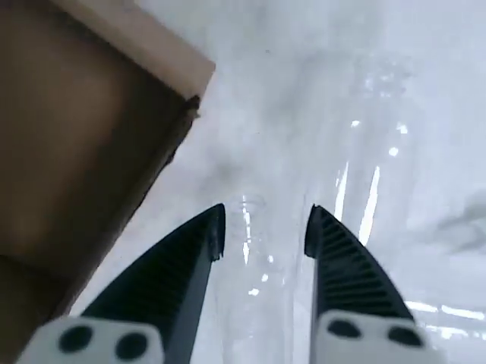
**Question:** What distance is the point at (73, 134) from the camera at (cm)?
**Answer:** From the lens, the point at (73, 134) is about 16.7 cm away.

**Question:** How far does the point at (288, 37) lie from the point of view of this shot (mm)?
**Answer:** The range from the camera to the point at (288, 37) is 144 mm.

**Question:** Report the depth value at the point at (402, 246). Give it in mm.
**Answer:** The range from the camera to the point at (402, 246) is 182 mm.

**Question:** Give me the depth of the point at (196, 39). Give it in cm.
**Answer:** The distance between the lens and the point at (196, 39) is 14.8 cm.

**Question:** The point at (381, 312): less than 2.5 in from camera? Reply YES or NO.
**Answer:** NO

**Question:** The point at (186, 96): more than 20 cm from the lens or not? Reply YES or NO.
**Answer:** NO

